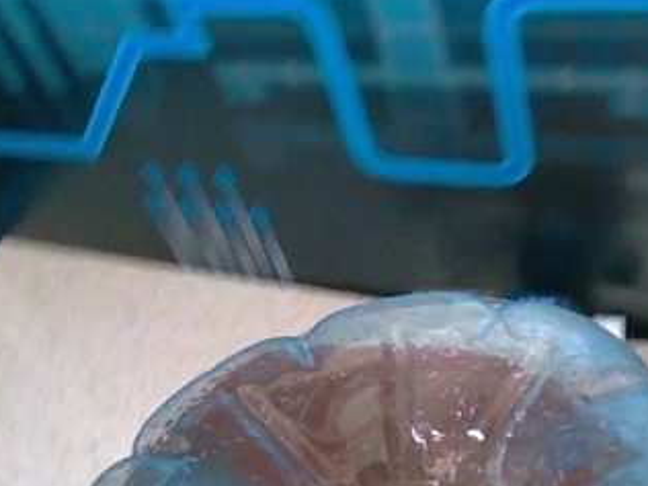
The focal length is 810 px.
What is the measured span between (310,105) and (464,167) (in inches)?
4.55

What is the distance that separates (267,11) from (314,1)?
3.8cm

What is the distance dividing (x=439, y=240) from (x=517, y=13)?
0.213 meters

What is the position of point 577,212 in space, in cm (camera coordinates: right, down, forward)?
(17.3, -2.1, 53.4)

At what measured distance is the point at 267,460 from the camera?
0.259ft

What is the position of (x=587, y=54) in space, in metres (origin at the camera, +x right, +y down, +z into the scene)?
(0.150, -0.108, 0.444)

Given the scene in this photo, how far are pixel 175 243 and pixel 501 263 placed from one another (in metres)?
0.319

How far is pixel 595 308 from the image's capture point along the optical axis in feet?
1.964

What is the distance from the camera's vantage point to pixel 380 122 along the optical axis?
1.805 ft

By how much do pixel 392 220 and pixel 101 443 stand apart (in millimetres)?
302

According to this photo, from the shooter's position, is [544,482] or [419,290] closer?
[544,482]

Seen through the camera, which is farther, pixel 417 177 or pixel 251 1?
pixel 417 177

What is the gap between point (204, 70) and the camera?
1.915 feet

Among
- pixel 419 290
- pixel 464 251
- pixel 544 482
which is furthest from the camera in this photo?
pixel 419 290

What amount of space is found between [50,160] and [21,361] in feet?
0.616

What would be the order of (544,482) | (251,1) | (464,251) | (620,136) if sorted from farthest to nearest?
(464,251), (251,1), (620,136), (544,482)

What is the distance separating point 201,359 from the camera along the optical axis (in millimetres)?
710

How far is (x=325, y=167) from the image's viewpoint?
60.5 cm

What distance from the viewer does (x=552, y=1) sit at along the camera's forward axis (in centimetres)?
42.9

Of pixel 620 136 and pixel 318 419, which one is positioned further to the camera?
pixel 620 136

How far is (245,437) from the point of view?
0.081 meters

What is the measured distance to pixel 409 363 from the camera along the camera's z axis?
8.4 cm

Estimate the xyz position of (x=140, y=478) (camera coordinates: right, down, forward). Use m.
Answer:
(-0.017, 0.022, 0.078)
